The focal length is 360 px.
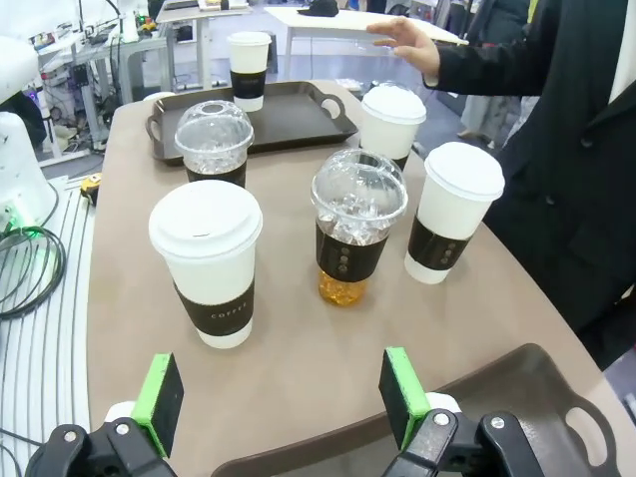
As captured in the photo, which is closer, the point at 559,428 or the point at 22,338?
the point at 559,428

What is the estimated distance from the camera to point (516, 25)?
6.362ft

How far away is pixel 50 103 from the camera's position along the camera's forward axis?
2153mm

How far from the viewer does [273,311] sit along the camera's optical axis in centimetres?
40.2

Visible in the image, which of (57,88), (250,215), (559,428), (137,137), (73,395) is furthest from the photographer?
(57,88)

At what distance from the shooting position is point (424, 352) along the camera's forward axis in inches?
14.87

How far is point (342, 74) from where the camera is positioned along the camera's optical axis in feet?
12.036

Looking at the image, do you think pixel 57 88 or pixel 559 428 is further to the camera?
pixel 57 88

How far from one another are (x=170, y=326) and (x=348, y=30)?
6.048 ft

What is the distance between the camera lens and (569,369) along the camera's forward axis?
364mm

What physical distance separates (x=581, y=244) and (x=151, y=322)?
1.958 ft

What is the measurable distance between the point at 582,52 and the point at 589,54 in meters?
0.012

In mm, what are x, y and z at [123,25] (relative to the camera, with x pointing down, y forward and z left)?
(-1320, 1720, 1194)

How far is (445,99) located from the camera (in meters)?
3.269

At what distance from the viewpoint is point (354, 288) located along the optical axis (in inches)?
15.26

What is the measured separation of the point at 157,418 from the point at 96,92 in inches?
112.61

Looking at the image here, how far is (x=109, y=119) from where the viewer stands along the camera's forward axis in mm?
2240

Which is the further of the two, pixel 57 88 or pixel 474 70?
pixel 57 88

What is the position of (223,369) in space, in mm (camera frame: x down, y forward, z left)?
(134, 344, 97)

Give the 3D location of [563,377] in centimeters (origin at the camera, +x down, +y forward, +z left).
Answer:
(15.9, 32.7, -28.4)

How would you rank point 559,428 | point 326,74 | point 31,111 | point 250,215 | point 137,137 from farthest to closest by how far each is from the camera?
point 326,74
point 31,111
point 137,137
point 559,428
point 250,215

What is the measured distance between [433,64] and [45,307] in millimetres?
823

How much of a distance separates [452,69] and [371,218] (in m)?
0.437
